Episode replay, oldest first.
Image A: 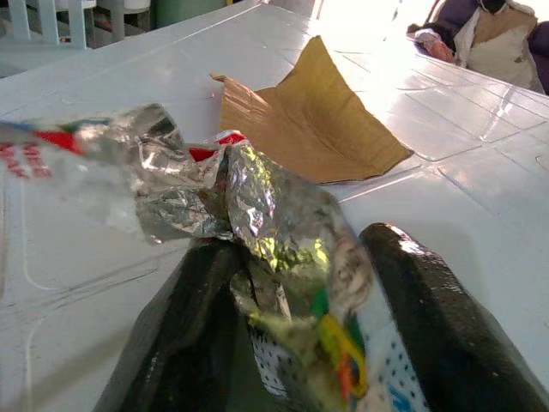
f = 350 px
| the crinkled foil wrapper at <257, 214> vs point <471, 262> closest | the crinkled foil wrapper at <257, 214> |
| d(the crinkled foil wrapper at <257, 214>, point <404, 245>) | 3.3 cm |
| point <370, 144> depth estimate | 19.1 cm |
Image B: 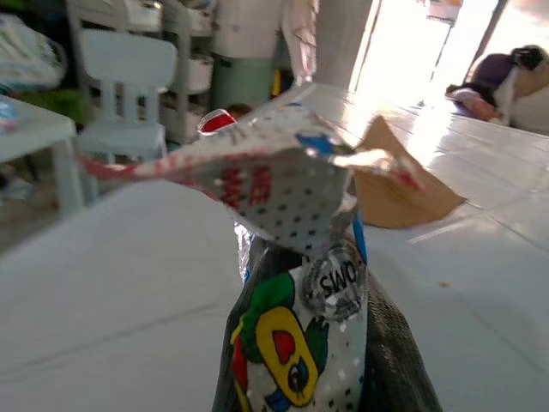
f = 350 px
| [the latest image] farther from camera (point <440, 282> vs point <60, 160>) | point <60, 160> |
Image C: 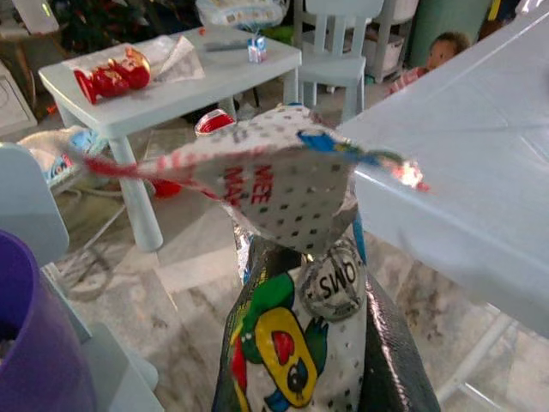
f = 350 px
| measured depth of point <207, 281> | 108.4 cm |
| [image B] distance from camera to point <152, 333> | 13.5 cm |
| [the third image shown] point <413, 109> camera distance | 28.6 cm |
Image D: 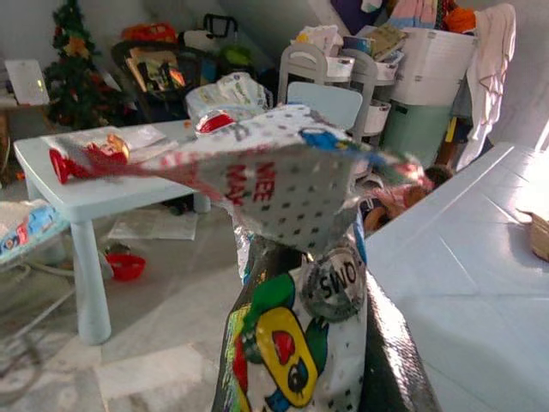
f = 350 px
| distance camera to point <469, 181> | 49.8 cm |
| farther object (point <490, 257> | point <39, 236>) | point <39, 236> |
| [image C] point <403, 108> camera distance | 28.9 cm |
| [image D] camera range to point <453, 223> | 36.4 cm |
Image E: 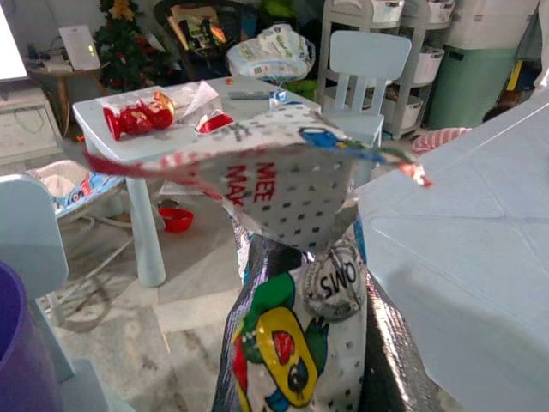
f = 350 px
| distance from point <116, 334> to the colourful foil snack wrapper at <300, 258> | 112.9 cm |
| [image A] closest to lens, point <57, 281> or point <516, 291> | point <57, 281> |
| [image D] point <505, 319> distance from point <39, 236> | 97.7 cm |
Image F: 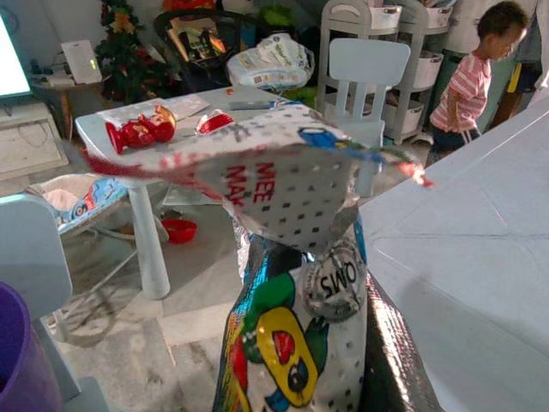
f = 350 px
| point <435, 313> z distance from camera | 19.4 cm |
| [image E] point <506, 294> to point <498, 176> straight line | 16.1 cm |
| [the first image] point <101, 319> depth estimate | 9.7 cm |
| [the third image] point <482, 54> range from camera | 39.5 cm |
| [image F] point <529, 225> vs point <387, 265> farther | point <529, 225> |
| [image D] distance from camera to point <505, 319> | 23.9 cm |
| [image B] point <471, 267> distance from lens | 21.6 cm |
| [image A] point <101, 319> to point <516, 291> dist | 16.3 cm |
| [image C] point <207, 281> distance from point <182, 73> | 65.2 cm |
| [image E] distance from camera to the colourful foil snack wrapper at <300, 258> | 6.7 cm |
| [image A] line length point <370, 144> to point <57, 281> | 15.7 cm |
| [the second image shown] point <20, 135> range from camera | 88.0 cm |
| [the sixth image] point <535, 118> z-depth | 49.4 cm |
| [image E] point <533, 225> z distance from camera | 25.6 cm |
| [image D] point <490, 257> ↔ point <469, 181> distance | 21.9 cm |
